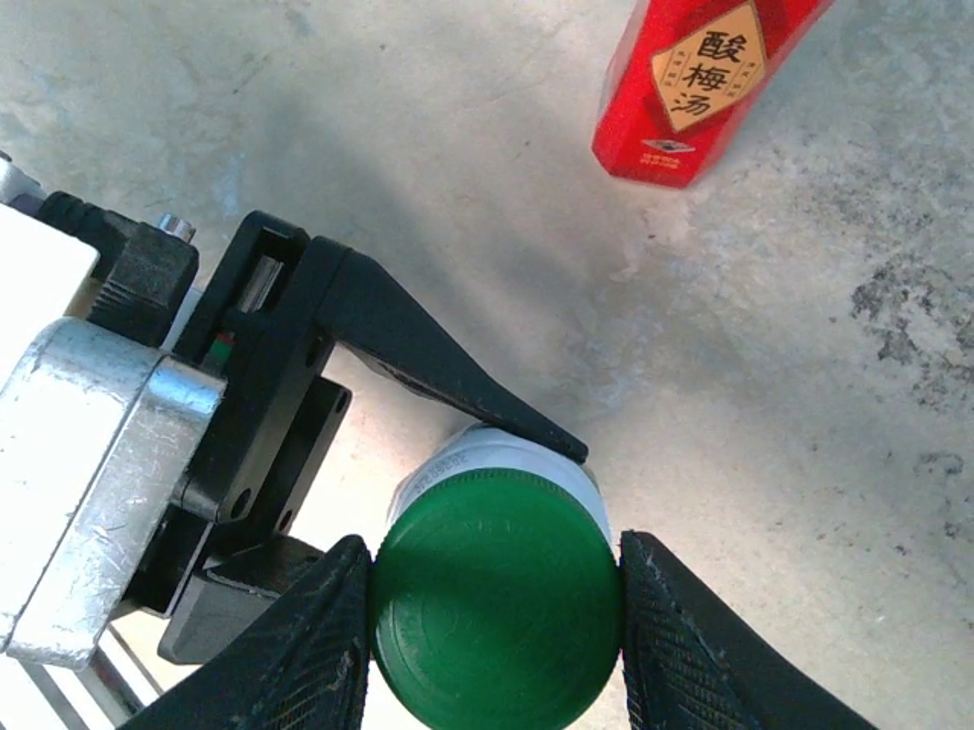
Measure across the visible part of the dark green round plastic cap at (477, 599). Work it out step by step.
True size: about 3.7 cm
Opposite edges: (370, 599), (620, 599)
Apparent size = 620 - 370 = 250 px
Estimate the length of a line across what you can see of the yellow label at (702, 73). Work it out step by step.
True size: about 4.3 cm
Opposite edges: (661, 97), (763, 39)
Apparent size = sqrt((763 - 661)^2 + (97 - 39)^2) = 117 px
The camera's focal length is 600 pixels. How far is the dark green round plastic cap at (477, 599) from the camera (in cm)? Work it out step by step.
Depth = focal length * true size / apparent size = 600 * 3.7 / 250 = 8.9 cm
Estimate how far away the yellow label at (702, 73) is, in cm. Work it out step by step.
Depth = focal length * true size / apparent size = 600 * 4.3 / 117 = 22.1 cm
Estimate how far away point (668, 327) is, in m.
0.30
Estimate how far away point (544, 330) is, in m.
0.30
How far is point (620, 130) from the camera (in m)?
0.27
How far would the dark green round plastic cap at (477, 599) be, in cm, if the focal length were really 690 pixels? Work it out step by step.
Depth = focal length * true size / apparent size = 690 * 3.7 / 250 = 10.2 cm
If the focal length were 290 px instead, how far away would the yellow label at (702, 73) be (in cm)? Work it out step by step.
Depth = focal length * true size / apparent size = 290 * 4.3 / 117 = 10.7 cm
